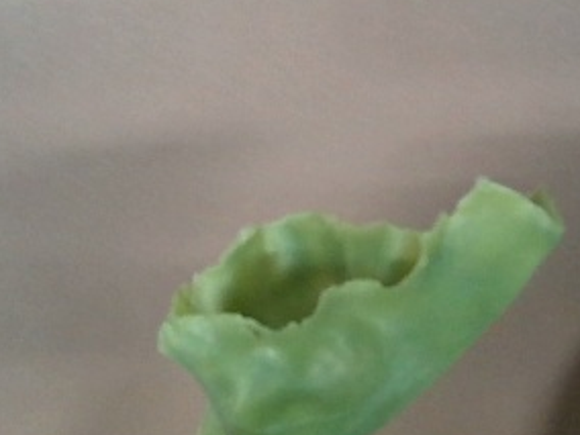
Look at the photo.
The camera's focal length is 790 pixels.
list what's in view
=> a green leafy-looking piece, a plain pinkish-brown background
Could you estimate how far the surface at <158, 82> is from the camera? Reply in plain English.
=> 24.6 cm, roughly.
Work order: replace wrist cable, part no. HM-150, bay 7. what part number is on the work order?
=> The part number is HM-150.
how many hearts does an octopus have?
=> three
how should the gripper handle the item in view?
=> light grip, it could tear or crush
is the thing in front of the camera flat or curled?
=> curled, with a hollow opening
